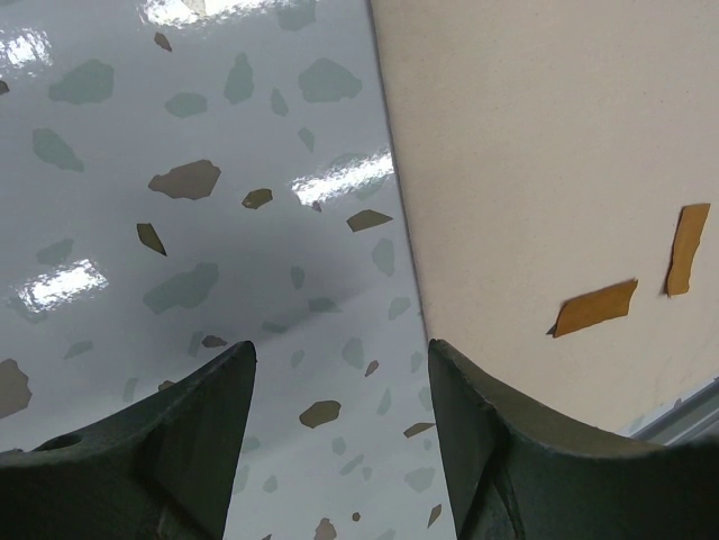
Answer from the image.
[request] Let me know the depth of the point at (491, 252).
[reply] 19.6 centimeters
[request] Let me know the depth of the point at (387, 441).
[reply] 21.9 centimeters
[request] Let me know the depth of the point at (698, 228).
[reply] 25.3 centimeters
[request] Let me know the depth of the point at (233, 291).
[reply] 15.6 centimeters
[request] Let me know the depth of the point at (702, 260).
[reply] 26.8 centimeters
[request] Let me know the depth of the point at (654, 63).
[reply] 19.1 centimeters
